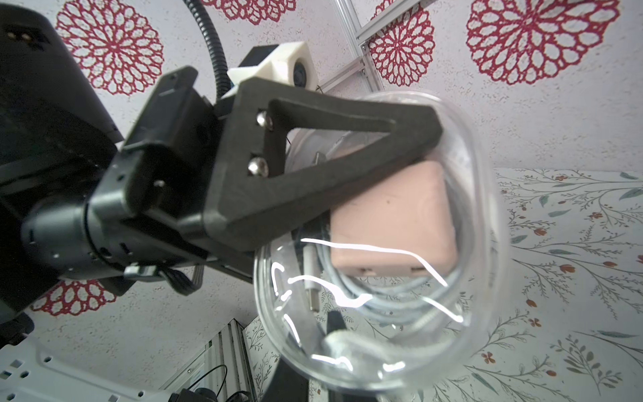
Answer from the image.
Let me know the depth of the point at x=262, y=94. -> 85 millimetres from the camera.
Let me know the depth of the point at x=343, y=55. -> 679 millimetres from the camera.
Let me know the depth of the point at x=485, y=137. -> 570 millimetres from the camera.
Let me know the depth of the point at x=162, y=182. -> 70 millimetres from the camera.
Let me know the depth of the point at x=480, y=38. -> 466 millimetres from the camera.
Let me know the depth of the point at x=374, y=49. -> 669 millimetres from the camera.
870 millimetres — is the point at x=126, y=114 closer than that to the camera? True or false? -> true
